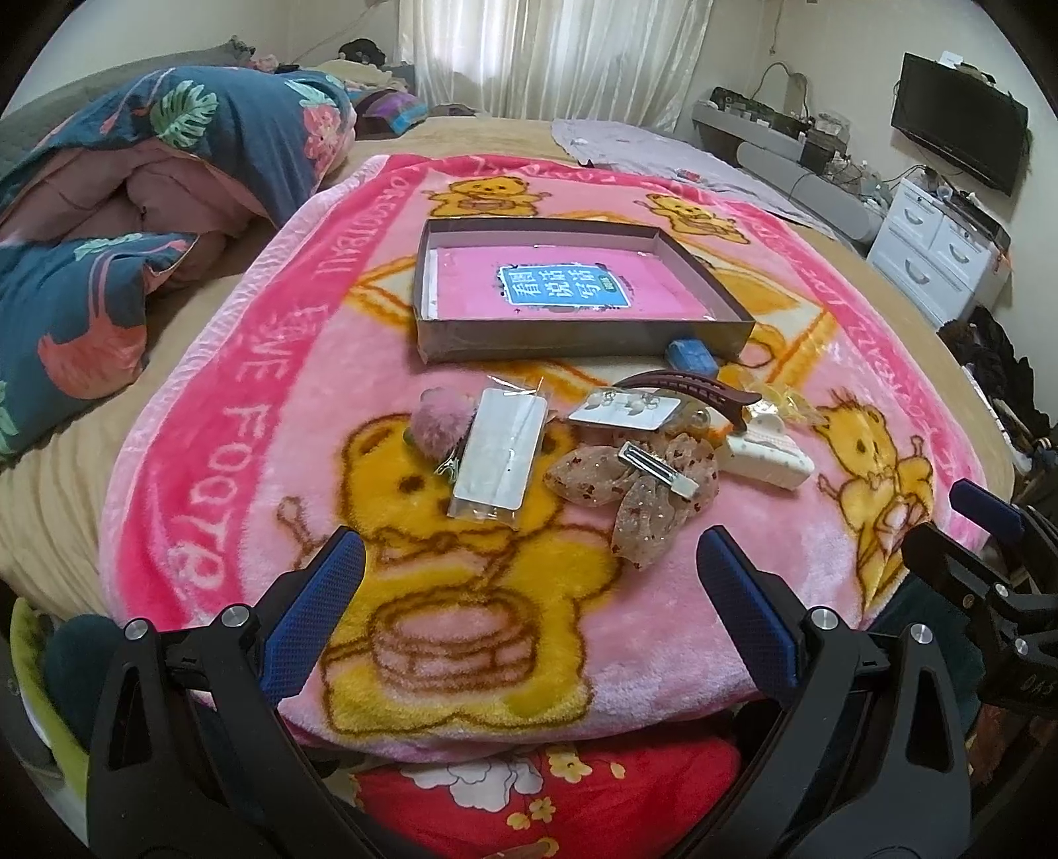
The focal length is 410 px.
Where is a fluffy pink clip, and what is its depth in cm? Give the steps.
Pixel: (442, 419)
Opposite edges: (424, 454), (455, 391)
Size in the image = sqrt((455 - 424)^2 + (454 - 391)^2) = 70 px
Actual size ≈ 4.1 cm
Depth = focal length * actual size / size in the image = 410 * 4.1 / 70 = 24.0 cm
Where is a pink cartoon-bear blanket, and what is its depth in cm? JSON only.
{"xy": [479, 639], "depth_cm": 19.0}
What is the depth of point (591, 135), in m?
1.17
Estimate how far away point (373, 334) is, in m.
0.33
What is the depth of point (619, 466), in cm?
21.9
